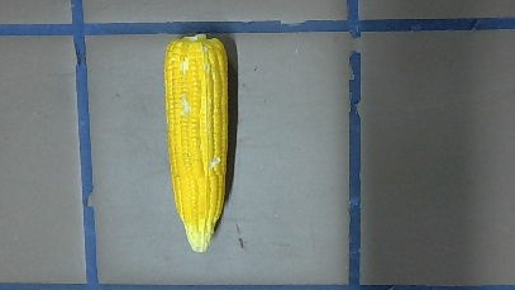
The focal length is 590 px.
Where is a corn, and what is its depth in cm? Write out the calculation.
Pixel: (198, 57)
Edge pixels: (196, 36), (196, 251)
Size in pixels = 251 − 36 = 215 px
Physical size ≈ 18.4 cm
Distance from the camera = focal length × physical size / size in pixels = 590 × 18.4 / 215 = 50.5 cm
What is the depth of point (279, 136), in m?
0.514
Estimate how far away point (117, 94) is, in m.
0.514
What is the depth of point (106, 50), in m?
0.509
